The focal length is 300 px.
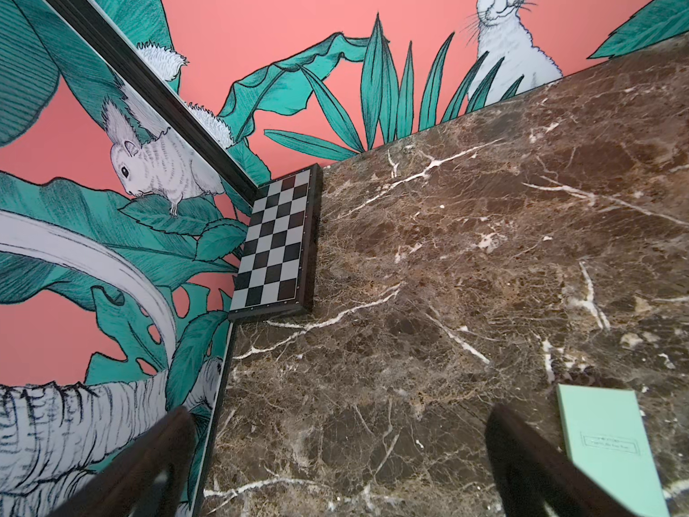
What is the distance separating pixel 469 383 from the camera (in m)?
0.33

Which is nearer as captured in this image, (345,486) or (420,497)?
(420,497)

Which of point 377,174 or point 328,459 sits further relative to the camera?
point 377,174

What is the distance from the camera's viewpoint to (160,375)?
0.44 metres

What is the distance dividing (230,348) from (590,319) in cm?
49.2

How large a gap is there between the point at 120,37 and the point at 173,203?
246 mm

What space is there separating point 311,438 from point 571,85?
59.4 cm

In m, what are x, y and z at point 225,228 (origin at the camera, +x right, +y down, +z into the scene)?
(-0.248, -0.059, 0.619)

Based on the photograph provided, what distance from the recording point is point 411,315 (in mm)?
392

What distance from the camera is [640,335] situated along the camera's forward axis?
0.29 m

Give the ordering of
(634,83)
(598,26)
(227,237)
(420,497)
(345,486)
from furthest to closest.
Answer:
(227,237) > (598,26) > (634,83) > (345,486) > (420,497)

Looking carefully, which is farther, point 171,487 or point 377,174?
point 377,174

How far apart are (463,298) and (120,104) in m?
0.57

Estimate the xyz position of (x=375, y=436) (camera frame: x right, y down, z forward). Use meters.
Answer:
(0.034, 0.186, 0.343)

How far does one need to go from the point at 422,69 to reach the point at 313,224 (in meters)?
0.30

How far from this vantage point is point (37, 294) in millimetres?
323

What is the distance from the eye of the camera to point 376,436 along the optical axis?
343mm

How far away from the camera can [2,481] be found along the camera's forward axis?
0.909ft

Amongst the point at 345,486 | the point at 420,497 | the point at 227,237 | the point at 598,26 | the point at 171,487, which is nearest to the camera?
the point at 171,487

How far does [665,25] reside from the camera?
435mm

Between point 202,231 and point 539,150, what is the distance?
565 mm

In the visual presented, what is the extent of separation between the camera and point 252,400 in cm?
43.2

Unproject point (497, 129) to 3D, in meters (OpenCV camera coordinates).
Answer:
(0.240, -0.191, 0.475)
